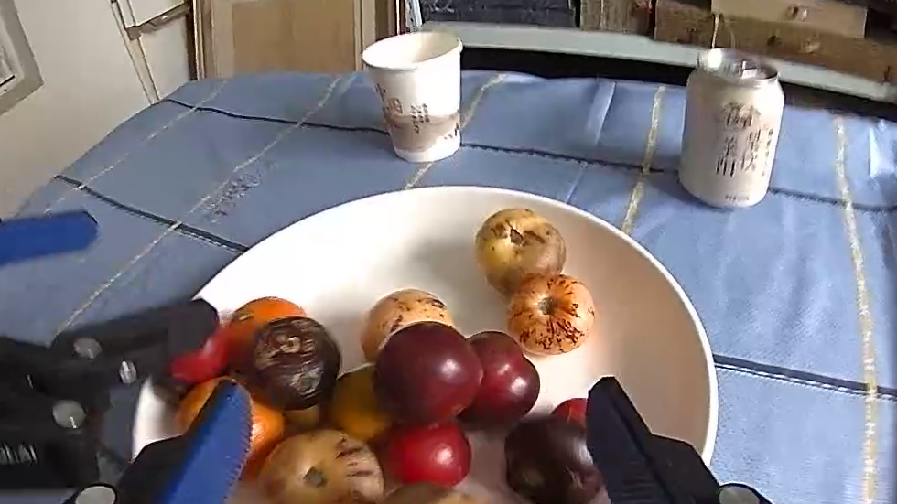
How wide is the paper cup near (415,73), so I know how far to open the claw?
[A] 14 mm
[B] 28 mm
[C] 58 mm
C

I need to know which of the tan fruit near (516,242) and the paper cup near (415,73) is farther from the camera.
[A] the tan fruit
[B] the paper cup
B

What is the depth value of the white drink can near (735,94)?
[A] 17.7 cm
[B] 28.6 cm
B

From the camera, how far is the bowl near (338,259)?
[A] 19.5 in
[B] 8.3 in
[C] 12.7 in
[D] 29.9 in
C

